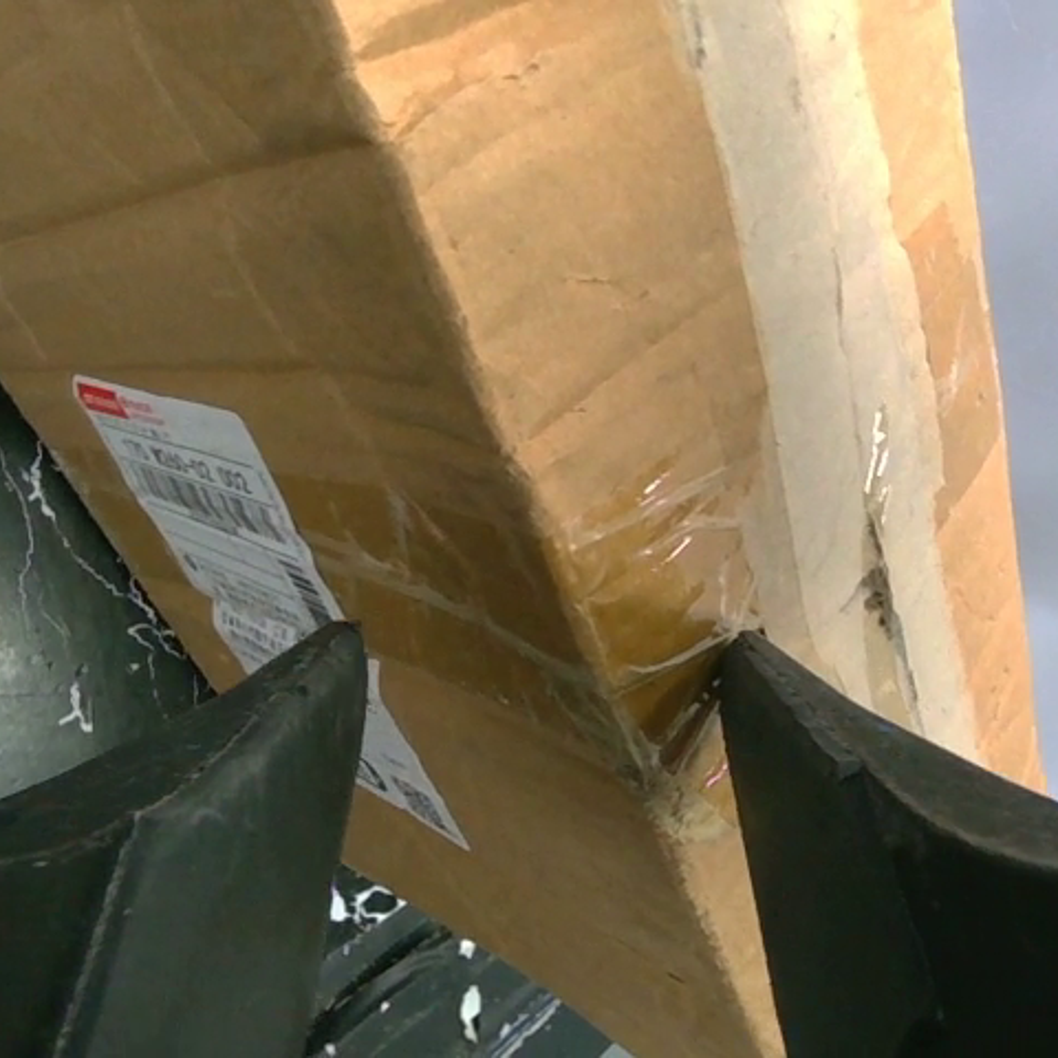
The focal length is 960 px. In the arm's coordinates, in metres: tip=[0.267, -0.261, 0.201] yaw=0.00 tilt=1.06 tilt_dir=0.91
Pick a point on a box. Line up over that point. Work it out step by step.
Box: pixel (463, 296)
Where the gripper would land: (538, 651)
Gap right in the picture ≈ -0.034 m
Gap up in the picture ≈ 0.049 m
Picture right, in the arm's axes = (cos(yaw), sin(yaw)) = (cos(0.00), sin(0.00)) = (1.000, 0.000)
Picture up, in the arm's axes = (-sin(yaw), cos(yaw)) = (0.000, 1.000)
Move = gap right × picture right + gap up × picture up = -0.034 × (1.000, 0.000) + 0.049 × (0.000, 1.000) = (-0.034, 0.049) m
Goal = tip + move = (0.267, -0.261) + (-0.034, 0.049) = (0.233, -0.212) m
Distance to move = √((-0.034)² + 0.049²) = 0.060 m
Lined up to begin with (within 0.02 m)? 0.060 ≥ 0.02, so no
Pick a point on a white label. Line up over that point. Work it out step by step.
White label: pixel (177, 441)
Where the gripper would land: (538, 651)
Gap right in the picture ≈ -0.020 m
Gap up in the picture ≈ 0.032 m
Picture right, in the arm's axes = (cos(yaw), sin(yaw)) = (cos(0.00), sin(0.00)) = (1.000, 0.000)
Picture up, in the arm's axes = (-sin(yaw), cos(yaw)) = (0.000, 1.000)
Move = gap right × picture right + gap up × picture up = -0.020 × (1.000, 0.000) + 0.032 × (0.000, 1.000) = (-0.020, 0.032) m
Goal = tip + move = (0.267, -0.261) + (-0.020, 0.032) = (0.247, -0.229) m
Distance to move = √((-0.020)² + 0.032²) = 0.038 m
Lined up to begin with (within 0.02 m)? 0.038 ≥ 0.02, so no
